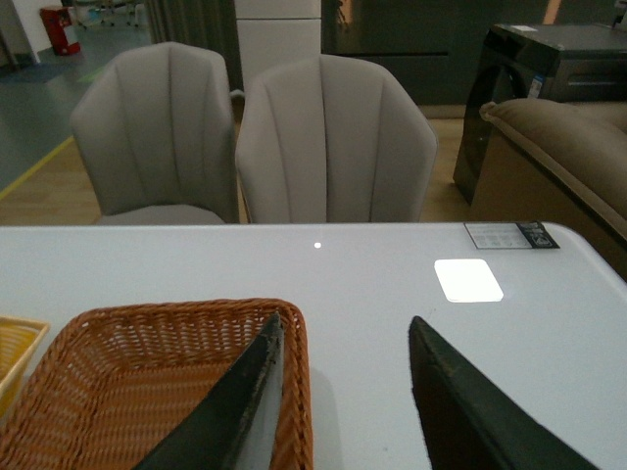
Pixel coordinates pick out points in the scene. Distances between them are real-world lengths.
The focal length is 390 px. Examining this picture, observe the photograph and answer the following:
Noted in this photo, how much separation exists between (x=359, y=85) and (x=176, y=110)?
1.684 ft

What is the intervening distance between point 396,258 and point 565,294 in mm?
249

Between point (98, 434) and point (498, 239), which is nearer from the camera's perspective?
point (98, 434)

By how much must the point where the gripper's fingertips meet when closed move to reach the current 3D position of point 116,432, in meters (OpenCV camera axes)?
(-0.193, 0.159, 0.262)

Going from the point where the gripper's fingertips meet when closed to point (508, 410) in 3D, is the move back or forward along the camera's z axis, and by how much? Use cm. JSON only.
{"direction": "back", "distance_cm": 3.4}

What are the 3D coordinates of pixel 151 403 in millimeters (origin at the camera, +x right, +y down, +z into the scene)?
(-162, 164, 387)

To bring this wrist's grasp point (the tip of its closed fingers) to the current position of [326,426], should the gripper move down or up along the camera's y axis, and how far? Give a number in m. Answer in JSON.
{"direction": "down", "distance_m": 0.162}

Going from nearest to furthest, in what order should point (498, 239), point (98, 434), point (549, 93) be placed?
point (98, 434)
point (498, 239)
point (549, 93)

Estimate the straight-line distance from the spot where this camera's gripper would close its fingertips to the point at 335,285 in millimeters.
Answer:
474

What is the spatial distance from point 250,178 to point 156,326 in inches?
19.81

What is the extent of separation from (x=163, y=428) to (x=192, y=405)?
0.032 m

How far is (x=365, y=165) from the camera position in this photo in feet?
3.183

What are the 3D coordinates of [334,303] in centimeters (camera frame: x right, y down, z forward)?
(2.9, 8.7, 53.9)

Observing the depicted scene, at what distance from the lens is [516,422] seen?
0.064 m

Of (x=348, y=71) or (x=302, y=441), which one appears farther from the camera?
(x=348, y=71)

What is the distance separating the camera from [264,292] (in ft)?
1.810

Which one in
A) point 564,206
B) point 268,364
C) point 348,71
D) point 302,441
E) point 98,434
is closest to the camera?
point 268,364

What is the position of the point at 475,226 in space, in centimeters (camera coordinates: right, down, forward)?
(28.9, -2.3, 69.6)

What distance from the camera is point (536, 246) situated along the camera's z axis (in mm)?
651

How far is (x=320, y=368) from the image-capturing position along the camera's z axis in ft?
1.435

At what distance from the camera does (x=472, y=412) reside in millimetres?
66

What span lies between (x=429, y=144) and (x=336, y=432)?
0.717m

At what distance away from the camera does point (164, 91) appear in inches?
42.20

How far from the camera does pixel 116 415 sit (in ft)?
1.234

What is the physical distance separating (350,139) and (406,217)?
243 mm

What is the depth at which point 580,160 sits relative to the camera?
1.046 m

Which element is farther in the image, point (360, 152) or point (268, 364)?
point (360, 152)
